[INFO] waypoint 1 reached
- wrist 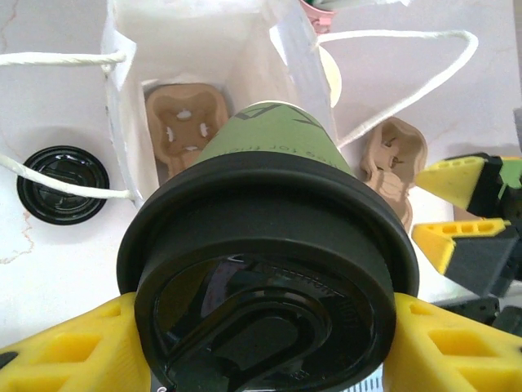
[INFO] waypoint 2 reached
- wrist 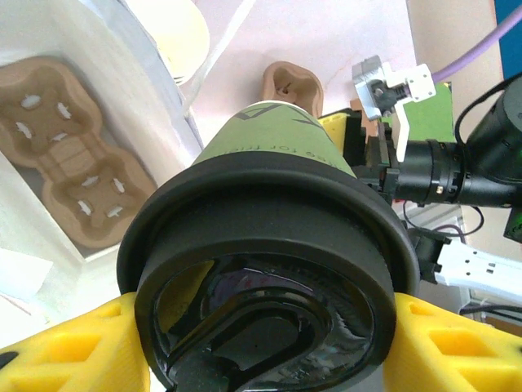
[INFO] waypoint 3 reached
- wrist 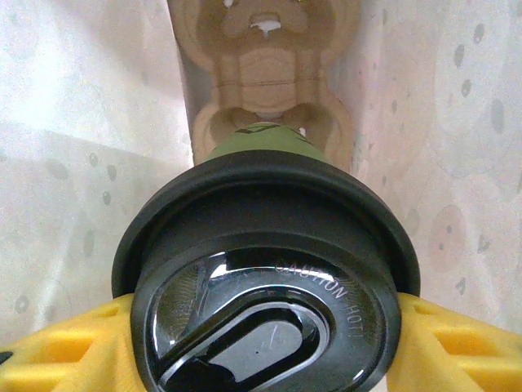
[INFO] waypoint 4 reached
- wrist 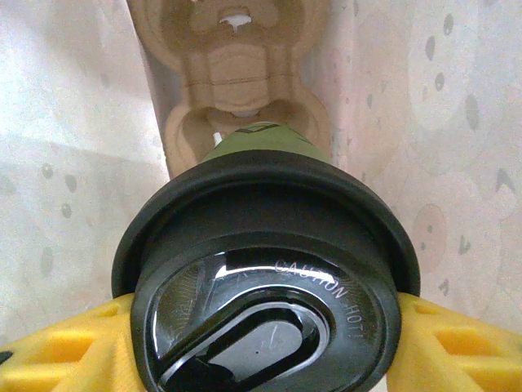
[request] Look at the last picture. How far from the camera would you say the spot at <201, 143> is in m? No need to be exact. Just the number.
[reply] 0.22
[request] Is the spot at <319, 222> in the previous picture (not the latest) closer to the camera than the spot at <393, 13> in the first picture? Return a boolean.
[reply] True
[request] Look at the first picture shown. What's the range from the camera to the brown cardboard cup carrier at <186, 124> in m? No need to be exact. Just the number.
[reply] 0.43
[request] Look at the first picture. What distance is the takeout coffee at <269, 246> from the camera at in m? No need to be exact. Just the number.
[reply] 0.07
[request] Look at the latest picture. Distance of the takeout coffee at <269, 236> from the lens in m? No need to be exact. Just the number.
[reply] 0.07
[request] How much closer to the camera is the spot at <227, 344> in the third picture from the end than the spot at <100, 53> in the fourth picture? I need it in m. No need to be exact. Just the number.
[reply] 0.06
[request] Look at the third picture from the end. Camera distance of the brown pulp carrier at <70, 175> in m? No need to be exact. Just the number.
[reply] 0.37
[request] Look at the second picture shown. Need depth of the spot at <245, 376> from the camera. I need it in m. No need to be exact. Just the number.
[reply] 0.09
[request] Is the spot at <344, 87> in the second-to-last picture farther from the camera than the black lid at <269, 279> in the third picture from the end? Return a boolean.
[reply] True
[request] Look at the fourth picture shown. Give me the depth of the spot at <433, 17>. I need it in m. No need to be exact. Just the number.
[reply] 0.10
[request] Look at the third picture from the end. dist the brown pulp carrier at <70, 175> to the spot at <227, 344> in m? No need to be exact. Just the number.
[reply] 0.36
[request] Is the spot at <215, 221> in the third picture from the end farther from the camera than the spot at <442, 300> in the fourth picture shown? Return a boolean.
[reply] False
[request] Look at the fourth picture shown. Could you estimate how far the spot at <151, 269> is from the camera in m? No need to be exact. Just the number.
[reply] 0.07
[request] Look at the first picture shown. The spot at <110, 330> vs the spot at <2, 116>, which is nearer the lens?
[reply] spot at <110, 330>
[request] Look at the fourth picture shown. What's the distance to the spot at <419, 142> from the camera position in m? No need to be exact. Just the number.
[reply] 0.12
